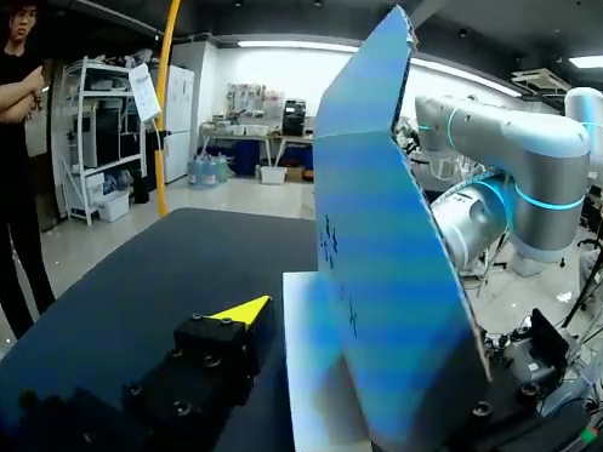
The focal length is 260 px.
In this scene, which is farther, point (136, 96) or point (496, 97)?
point (496, 97)

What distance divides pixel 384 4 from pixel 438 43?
1.26 metres

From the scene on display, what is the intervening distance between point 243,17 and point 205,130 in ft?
7.48

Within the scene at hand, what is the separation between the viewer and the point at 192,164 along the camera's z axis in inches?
145.44

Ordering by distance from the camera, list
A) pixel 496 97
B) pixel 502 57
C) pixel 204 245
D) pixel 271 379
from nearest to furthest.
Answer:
pixel 271 379
pixel 204 245
pixel 502 57
pixel 496 97

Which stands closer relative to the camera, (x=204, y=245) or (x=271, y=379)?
(x=271, y=379)

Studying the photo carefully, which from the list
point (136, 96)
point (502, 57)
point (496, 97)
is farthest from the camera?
point (496, 97)

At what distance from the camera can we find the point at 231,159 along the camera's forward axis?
4478 mm

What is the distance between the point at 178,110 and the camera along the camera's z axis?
144.24 inches

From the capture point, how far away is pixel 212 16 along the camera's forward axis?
3.46m

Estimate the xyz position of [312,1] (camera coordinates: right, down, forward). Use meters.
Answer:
(0.053, -3.791, 3.116)

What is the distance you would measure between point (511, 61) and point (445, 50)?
163.0 cm

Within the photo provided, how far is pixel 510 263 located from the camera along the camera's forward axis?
1.84m

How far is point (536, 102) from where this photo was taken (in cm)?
360.6

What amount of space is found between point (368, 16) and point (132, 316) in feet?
16.49

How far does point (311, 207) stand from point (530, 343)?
7.254ft

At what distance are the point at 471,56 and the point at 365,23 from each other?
2.11m

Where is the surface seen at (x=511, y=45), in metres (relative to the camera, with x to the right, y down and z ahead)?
(3.718, -3.252, 2.543)

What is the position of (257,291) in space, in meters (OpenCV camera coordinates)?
(-0.079, 0.117, 0.443)

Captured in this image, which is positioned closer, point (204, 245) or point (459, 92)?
point (204, 245)

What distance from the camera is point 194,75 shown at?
12.744ft

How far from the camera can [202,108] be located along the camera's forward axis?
4218mm

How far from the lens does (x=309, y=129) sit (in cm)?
459.2
